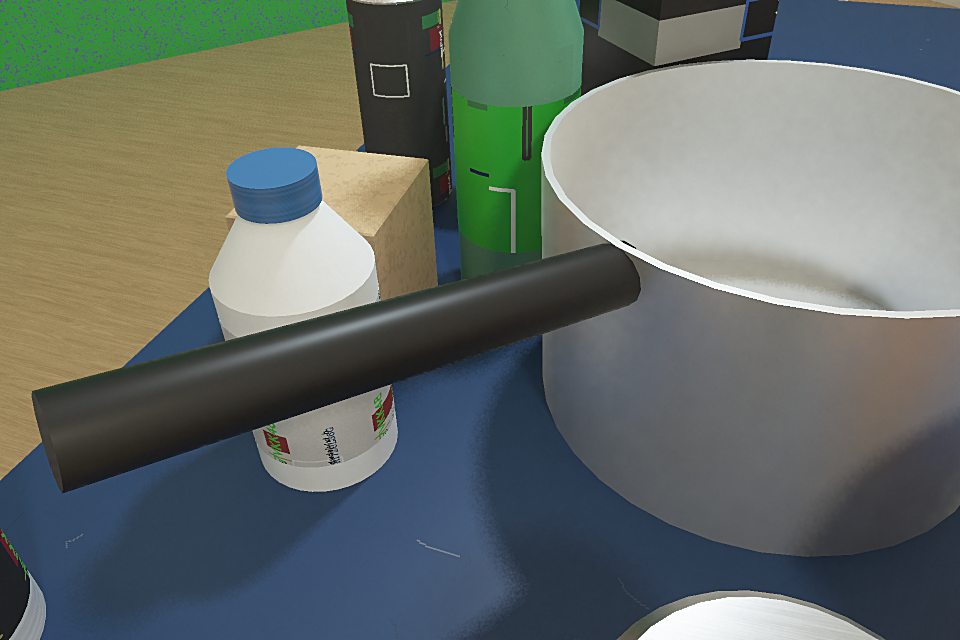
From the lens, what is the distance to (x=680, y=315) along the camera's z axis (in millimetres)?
242

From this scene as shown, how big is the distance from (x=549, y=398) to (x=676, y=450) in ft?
0.270

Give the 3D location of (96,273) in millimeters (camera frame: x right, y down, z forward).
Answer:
(-839, -102, 1702)

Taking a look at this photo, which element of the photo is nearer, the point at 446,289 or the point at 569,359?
the point at 446,289

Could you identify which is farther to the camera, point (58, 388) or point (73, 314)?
point (73, 314)

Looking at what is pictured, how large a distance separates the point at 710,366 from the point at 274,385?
139 mm

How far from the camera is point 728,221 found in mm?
421

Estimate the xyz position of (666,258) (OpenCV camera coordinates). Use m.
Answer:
(0.104, -0.034, 0.432)

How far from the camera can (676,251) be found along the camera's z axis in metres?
0.430

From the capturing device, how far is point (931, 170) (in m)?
0.354

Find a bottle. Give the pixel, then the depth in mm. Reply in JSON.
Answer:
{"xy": [294, 282], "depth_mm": 262}

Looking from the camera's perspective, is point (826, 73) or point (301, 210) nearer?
point (301, 210)

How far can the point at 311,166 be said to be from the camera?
26.1 centimetres

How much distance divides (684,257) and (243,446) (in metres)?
0.253

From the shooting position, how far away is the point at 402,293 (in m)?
0.365

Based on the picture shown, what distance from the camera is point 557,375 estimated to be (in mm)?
324

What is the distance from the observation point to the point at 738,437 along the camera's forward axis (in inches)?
10.18

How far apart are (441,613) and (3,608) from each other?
5.63 inches
